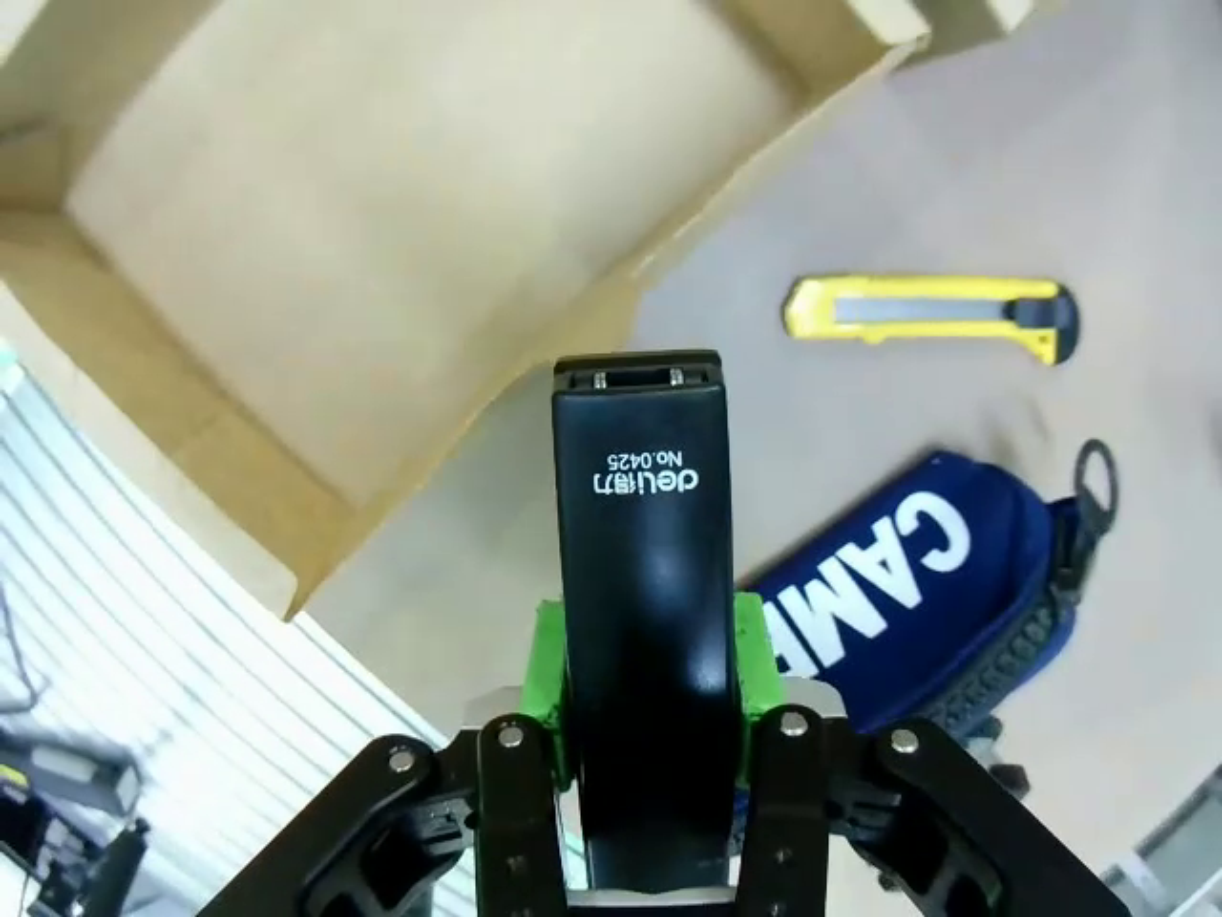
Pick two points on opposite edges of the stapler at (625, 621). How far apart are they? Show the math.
Actual span ≈ 2.7 cm
Endpoints: (565, 624), (735, 618)
Apparent span = √((735 - 565)² + (624 - 618)²) = 170 px
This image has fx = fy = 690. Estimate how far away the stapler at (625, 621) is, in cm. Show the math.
Distance = focal length × actual span / apparent span = 690 × 2.7 / 170 = 11.0 cm
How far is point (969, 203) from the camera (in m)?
0.242
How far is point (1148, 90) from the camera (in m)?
0.230
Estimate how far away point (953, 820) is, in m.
0.079
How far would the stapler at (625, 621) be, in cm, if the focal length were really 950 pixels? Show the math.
Distance = focal length × actual span / apparent span = 950 × 2.7 / 170 = 15.1 cm
